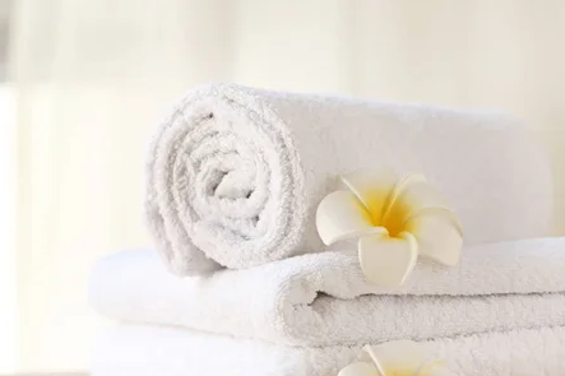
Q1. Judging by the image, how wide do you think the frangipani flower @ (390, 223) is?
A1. 7.7 centimetres.

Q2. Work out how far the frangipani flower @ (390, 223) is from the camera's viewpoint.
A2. 84.7 centimetres.

